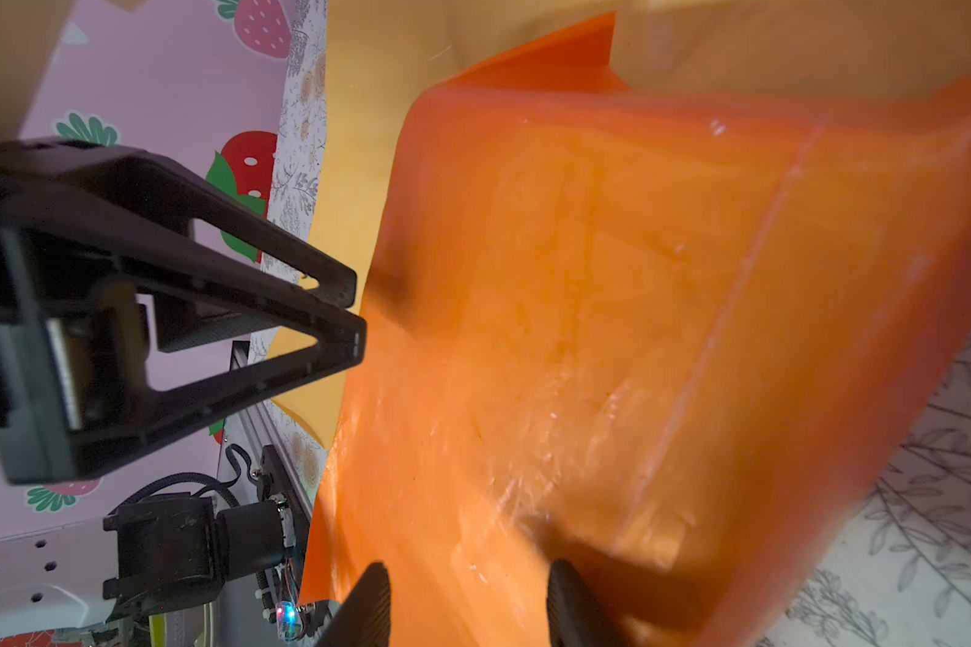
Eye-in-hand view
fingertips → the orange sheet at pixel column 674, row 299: 3 inches.
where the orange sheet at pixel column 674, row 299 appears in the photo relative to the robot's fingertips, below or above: Above.
